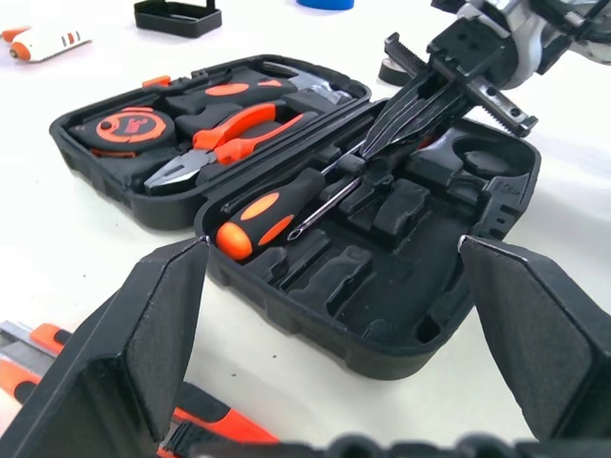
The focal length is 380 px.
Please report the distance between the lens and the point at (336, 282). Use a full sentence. The picture puts the point at (336, 282) at a depth of 178 mm.
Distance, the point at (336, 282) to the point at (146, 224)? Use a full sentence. A string stretched from the point at (336, 282) to the point at (146, 224) would measure 113 mm.
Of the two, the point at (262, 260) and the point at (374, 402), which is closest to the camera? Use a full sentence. Between the point at (262, 260) and the point at (374, 402), the one more in the foreground is the point at (374, 402).
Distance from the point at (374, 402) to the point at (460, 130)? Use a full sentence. Measured point to point, the point at (460, 130) and the point at (374, 402) are 233 mm apart.
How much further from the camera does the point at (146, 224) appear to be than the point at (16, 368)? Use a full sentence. The distance from the camera to the point at (146, 224) minus the distance to the point at (16, 368) comes out to 68 mm.
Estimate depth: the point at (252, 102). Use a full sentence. The range from the camera to the point at (252, 102) is 305 mm.
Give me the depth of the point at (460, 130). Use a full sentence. From where the picture was taken, the point at (460, 130) is about 306 mm away.
